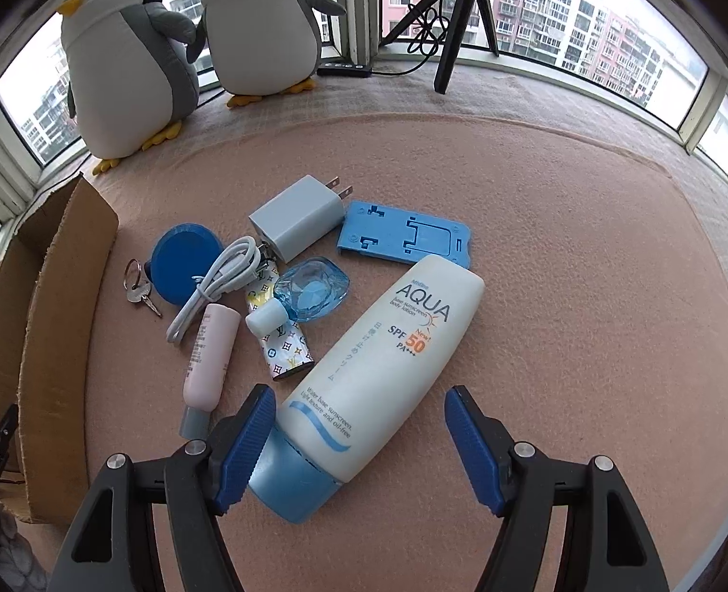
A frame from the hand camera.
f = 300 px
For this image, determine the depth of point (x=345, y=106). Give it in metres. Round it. 0.26 metres
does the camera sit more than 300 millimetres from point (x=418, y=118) No
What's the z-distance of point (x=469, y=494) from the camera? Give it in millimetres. 114 millimetres
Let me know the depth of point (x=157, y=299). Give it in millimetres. 164 millimetres
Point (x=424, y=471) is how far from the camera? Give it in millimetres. 120 millimetres
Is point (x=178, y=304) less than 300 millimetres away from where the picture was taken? Yes
